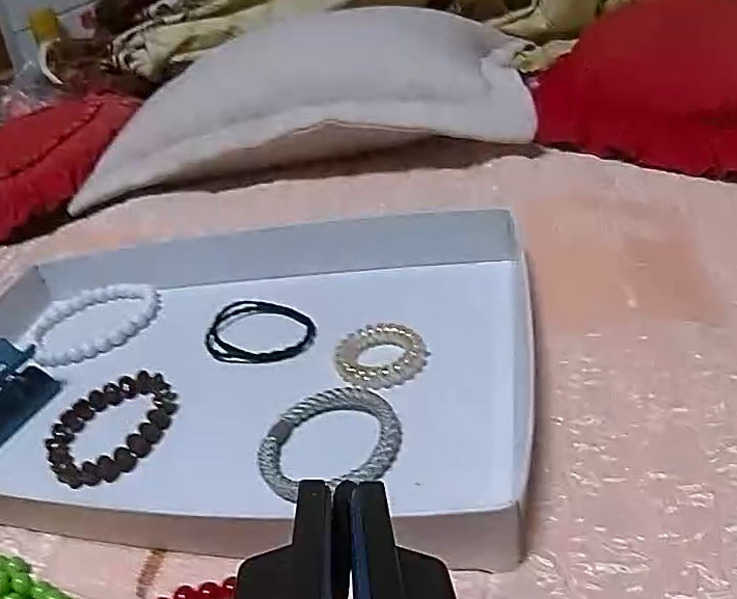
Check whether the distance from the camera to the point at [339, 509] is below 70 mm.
no

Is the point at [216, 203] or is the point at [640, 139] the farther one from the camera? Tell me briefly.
Looks like the point at [216, 203].

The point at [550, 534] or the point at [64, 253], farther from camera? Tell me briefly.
The point at [64, 253] lies farther out.

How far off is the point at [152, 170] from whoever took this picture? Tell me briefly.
545 mm, roughly.

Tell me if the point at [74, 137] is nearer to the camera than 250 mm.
no

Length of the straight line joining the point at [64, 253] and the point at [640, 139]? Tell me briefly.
Approximately 471 mm.

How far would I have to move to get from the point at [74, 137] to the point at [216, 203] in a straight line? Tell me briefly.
Approximately 211 mm.

